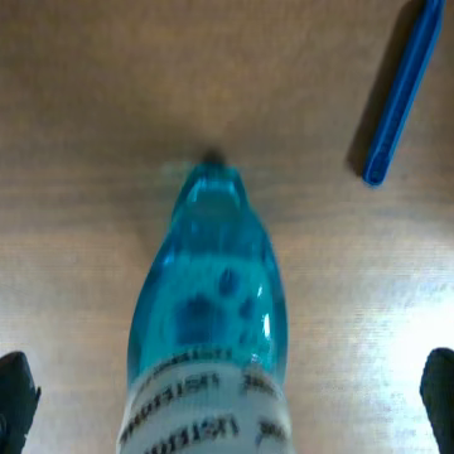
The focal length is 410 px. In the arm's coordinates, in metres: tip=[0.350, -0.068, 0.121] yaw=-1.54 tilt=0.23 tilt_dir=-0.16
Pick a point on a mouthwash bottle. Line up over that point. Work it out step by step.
Mouthwash bottle: at (208, 339)
Spot straight below the gripper: (220, 234)
Error right in the image ≈ -0.005 m
Error up in the image ≈ 0.013 m, ignoring height (the point only appears below the landing spot because of the viewpoint)
Image right, in the arm's axes = (cos(yaw), sin(yaw)) = (cos(-1.54), sin(-1.54)) = (0.031, -1.000)
Image up, in the arm's axes = (-sin(yaw), cos(yaw)) = (1.000, 0.031)
Move = error right · image right + error up · image up = -0.005 · (0.031, -1.000) + 0.013 · (1.000, 0.031) = (0.013, 0.005) m
Goal = tip + move = (0.350, -0.068) + (0.013, 0.005) = (0.363, -0.063) m
Distance to move = √(0.013² + 0.005²) = 0.014 m
Already lined up (within 0.02 m)? 0.014 < 0.02, so yes
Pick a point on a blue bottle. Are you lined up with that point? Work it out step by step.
Blue bottle: at (211, 304)
Spot straight below the gripper: (220, 234)
Error right in the image ≈ -0.004 m
Error up in the image ≈ 0.019 m, ignoring height (the point only appears below the landing spot because of the viewpoint)
Image right, in the arm's axes = (cos(yaw), sin(yaw)) = (cos(-1.54), sin(-1.54)) = (0.031, -1.000)
Image up, in the arm's axes = (-sin(yaw), cos(yaw)) = (1.000, 0.031)
Move = error right · image right + error up · image up = -0.004 · (0.031, -1.000) + 0.019 · (1.000, 0.031) = (0.019, 0.005) m
Goal = tip + move = (0.350, -0.068) + (0.019, 0.005) = (0.369, -0.063) m
Distance to move = √(0.019² + 0.005²) = 0.01965 m
Lined up (within 0.02 m)? 0.01965 < 0.02, so yes
